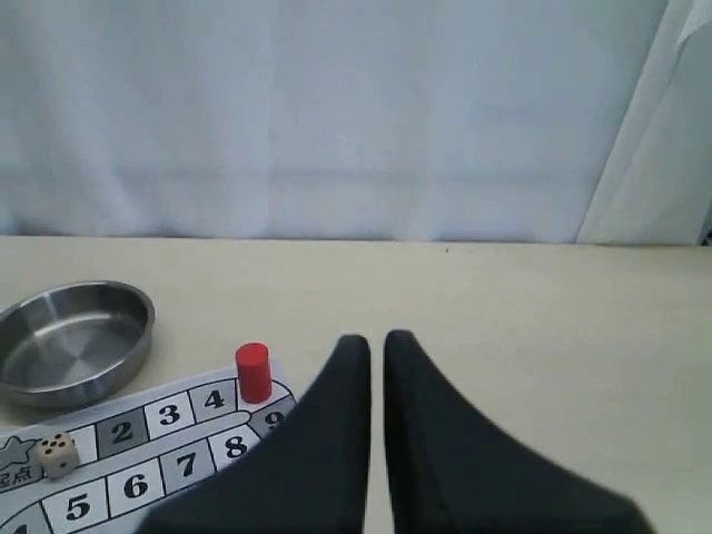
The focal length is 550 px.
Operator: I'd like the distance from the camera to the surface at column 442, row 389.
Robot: 8.9 cm from the camera.
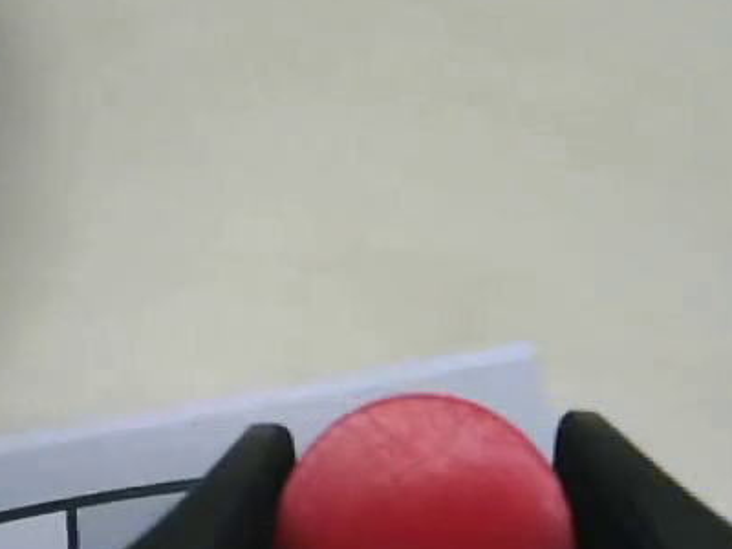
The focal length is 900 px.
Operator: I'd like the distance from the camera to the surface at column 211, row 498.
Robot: 9.4 cm from the camera.
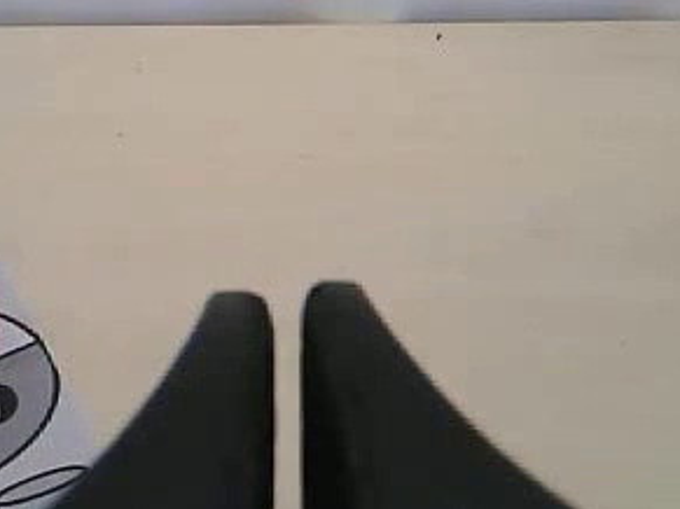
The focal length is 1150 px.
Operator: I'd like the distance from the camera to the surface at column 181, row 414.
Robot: 9.0 cm from the camera.
